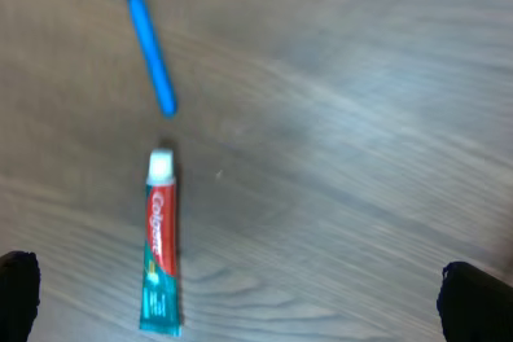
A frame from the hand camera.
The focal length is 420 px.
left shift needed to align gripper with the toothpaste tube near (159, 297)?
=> Yes
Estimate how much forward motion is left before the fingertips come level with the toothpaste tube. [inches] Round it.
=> Something like 6 in.
